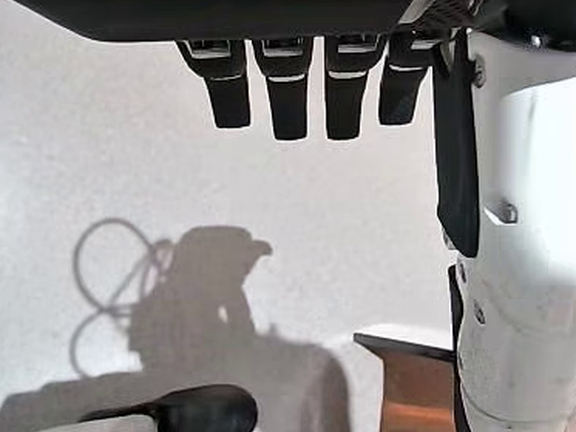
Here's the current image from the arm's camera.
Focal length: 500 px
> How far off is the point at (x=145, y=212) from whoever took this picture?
Its depth is about 24.8 inches.
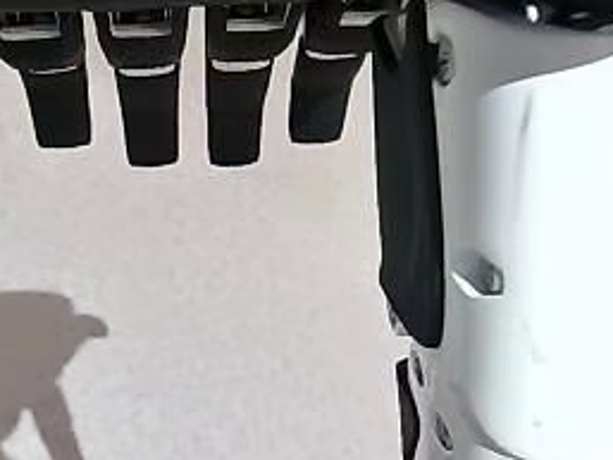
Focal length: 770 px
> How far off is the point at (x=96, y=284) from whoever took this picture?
Its depth is about 26.2 inches.
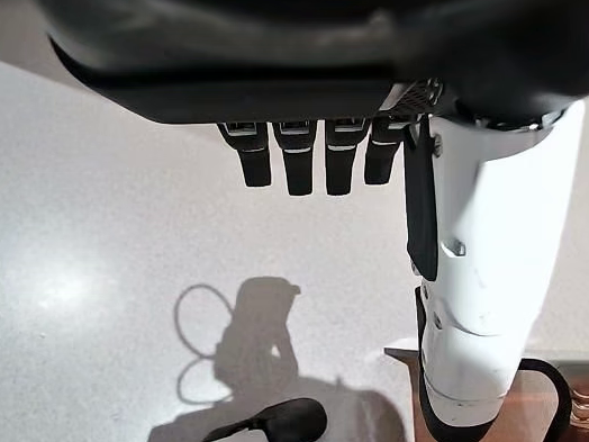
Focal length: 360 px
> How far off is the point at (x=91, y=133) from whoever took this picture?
Its depth is about 29.7 inches.
